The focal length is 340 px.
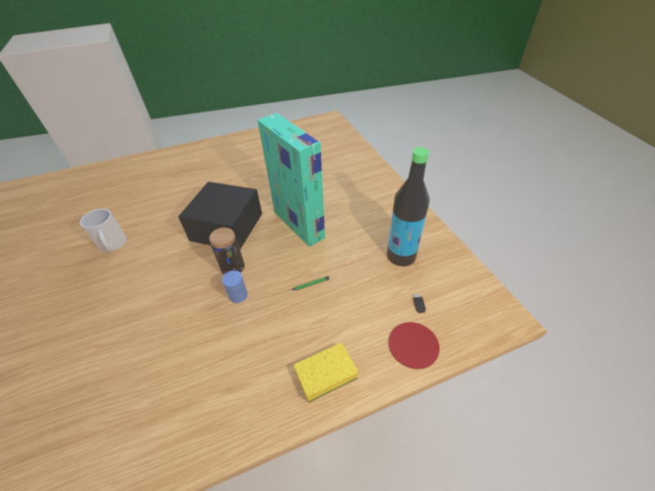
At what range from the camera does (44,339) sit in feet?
2.457

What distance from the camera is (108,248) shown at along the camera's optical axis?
87.5 centimetres

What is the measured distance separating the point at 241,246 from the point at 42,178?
2.662ft

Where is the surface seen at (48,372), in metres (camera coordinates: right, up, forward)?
(-0.563, -0.257, 0.696)

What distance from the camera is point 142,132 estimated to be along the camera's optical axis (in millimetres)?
2076

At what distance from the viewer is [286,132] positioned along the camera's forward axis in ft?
2.491

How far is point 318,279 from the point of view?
0.828 metres

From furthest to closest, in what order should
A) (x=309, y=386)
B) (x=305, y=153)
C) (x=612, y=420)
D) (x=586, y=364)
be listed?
1. (x=586, y=364)
2. (x=612, y=420)
3. (x=305, y=153)
4. (x=309, y=386)

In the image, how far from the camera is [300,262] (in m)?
0.879

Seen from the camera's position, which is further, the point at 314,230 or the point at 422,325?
the point at 314,230

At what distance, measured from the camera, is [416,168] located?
680 millimetres

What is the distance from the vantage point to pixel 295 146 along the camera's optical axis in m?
0.716

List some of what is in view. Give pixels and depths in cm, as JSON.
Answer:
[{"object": "bottle", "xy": [409, 213], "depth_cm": 73.2}, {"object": "jar", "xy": [227, 250], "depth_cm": 78.3}, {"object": "plug", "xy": [419, 304], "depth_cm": 77.1}, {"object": "sponge", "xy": [325, 371], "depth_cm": 64.8}]

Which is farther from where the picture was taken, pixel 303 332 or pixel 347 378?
pixel 303 332

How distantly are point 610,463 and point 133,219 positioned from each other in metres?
1.802

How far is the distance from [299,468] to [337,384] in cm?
82.0

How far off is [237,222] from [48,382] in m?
0.499

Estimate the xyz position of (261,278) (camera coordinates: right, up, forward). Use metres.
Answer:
(-0.162, -0.081, 0.846)
